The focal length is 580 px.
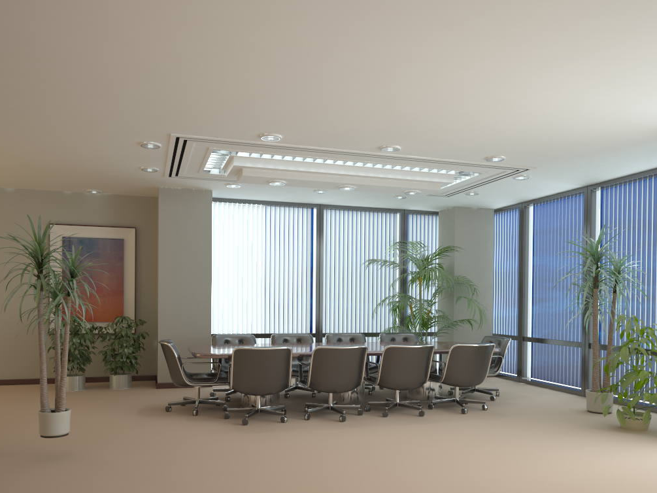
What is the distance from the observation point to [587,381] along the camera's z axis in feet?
26.6

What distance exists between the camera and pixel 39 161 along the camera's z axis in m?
7.30

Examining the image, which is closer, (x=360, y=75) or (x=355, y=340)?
(x=360, y=75)

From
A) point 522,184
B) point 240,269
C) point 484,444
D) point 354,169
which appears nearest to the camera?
point 484,444

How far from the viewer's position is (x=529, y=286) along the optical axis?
9.71 meters

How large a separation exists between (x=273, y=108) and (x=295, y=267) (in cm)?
515

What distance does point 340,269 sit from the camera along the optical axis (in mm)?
10356

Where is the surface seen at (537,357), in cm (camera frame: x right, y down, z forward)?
(346, 185, 944)

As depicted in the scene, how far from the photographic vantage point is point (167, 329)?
8639 millimetres

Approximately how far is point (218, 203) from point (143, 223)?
1.27m

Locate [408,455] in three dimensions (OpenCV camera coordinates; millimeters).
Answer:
(708, 1832, 4911)

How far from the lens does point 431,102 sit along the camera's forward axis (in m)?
5.03

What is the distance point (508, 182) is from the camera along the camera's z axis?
8270 mm

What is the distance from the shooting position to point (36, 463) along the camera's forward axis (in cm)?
455

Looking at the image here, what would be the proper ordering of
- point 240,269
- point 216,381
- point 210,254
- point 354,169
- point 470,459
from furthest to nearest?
point 240,269
point 210,254
point 354,169
point 216,381
point 470,459

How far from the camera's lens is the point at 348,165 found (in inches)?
288

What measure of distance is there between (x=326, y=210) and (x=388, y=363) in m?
4.41

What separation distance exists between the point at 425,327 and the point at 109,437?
5.52 meters

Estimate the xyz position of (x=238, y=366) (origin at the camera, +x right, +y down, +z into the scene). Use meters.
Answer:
(-0.96, 1.29, 6.10)

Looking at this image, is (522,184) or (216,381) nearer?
(216,381)

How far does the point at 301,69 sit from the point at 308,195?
16.5 feet

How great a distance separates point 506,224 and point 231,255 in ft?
16.2

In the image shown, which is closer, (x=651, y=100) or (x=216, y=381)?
(x=651, y=100)
